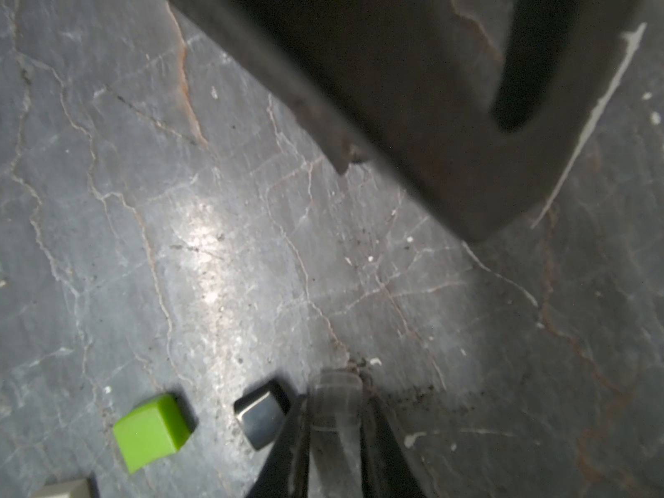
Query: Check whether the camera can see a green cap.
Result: yes
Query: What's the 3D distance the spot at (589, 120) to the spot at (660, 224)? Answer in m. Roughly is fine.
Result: approx. 0.04 m
